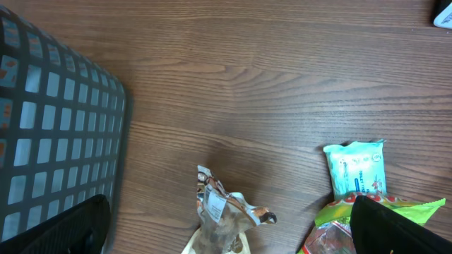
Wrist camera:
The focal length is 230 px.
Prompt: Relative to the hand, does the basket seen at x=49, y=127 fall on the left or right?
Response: Left.

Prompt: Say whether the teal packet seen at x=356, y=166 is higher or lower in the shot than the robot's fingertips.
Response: Higher.

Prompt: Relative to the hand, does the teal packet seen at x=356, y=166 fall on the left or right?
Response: Right.

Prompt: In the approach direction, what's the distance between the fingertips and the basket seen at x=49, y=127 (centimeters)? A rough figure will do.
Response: 14 centimeters.

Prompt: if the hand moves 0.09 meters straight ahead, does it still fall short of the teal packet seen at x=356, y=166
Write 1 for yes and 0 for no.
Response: 1

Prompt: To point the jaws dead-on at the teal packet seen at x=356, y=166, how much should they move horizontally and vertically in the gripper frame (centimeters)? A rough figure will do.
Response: Right by 18 centimeters, down by 12 centimeters.

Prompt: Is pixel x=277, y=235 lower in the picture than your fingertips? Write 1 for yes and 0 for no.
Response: 1.

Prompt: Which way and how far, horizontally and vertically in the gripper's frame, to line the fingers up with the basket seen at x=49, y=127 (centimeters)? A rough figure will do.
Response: Left by 19 centimeters, down by 3 centimeters.

